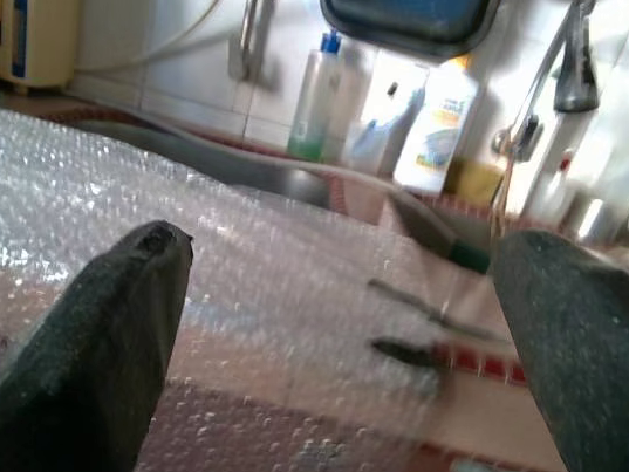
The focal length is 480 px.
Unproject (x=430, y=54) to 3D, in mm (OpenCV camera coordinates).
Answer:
(186, -292, 739)

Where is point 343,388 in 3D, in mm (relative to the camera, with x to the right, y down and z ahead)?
(18, 94, 291)

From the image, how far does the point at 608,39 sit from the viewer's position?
2.502 ft

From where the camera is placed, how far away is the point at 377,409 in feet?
0.97

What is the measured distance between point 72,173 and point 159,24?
53.4 centimetres

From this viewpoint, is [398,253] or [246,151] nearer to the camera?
[398,253]

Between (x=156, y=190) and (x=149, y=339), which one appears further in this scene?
(x=156, y=190)

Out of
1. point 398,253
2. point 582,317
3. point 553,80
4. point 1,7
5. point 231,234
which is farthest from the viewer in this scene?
point 553,80

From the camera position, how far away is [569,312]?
77 millimetres

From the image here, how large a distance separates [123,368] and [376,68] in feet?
2.64

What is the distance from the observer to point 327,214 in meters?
0.44

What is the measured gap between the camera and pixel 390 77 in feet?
2.62

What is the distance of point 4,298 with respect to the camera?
283mm

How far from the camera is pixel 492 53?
2.574 ft

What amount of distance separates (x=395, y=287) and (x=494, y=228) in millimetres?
506

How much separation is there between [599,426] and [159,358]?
71 millimetres

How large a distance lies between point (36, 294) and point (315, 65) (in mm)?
584

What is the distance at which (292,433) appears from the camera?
0.31m

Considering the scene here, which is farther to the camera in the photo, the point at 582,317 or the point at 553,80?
the point at 553,80

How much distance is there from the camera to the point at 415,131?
767 mm

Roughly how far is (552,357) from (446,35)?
71.1 cm

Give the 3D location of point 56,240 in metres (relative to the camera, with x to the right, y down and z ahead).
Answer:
(-0.164, 0.003, 0.290)

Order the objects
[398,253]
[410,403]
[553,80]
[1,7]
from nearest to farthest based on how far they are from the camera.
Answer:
[410,403] < [398,253] < [1,7] < [553,80]
